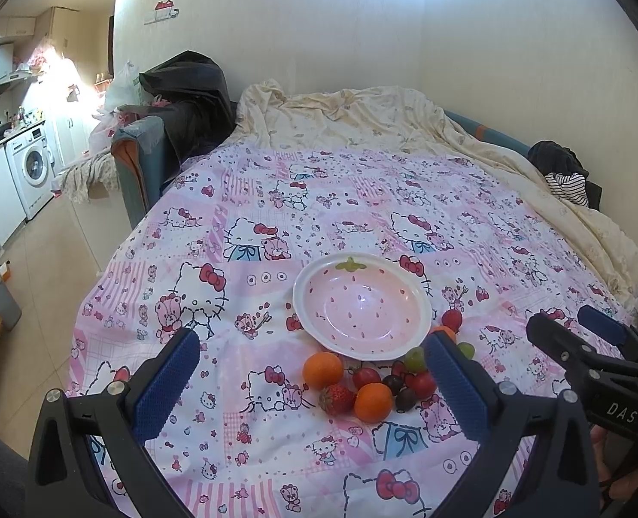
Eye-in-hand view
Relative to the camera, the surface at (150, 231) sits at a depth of 379 mm.
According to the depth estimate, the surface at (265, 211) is 523 mm from the camera.
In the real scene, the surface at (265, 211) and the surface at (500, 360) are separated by 495 mm, point to point.
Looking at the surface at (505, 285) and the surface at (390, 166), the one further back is the surface at (390, 166).
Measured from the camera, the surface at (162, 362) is 77 mm away.
